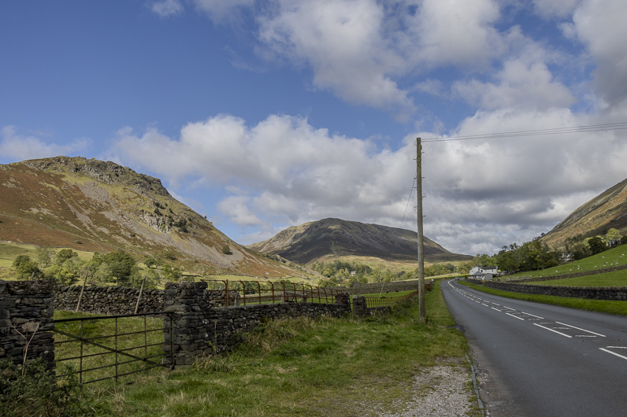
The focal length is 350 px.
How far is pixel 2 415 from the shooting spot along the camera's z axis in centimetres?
577

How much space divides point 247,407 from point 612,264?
81563 millimetres

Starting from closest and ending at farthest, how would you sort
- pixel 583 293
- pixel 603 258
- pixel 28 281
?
pixel 28 281 < pixel 583 293 < pixel 603 258

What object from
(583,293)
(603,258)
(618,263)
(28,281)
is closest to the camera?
(28,281)

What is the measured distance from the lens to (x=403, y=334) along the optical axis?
18400mm

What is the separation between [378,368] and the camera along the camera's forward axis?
12.0m

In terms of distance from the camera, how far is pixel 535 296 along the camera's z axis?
43821 mm

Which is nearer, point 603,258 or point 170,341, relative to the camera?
point 170,341

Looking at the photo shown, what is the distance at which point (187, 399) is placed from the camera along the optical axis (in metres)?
7.85

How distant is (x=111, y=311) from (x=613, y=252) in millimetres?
98963

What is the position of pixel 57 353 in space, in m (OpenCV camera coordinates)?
(-10.77, 6.13, 14.85)

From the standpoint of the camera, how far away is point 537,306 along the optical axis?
33303 mm

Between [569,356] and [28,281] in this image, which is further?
[569,356]

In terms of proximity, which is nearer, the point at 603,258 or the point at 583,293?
the point at 583,293

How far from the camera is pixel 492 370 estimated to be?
35.1 feet

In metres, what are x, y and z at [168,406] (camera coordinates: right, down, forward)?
(-3.02, 4.14, 7.35)

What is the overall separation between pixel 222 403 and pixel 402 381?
532 cm

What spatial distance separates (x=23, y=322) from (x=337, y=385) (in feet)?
25.7

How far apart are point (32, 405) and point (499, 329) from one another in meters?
21.0

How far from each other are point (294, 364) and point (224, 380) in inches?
130

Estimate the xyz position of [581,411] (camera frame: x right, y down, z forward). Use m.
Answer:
(5.12, 3.88, 6.71)

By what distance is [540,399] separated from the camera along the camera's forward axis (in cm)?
763

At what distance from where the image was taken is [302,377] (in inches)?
424
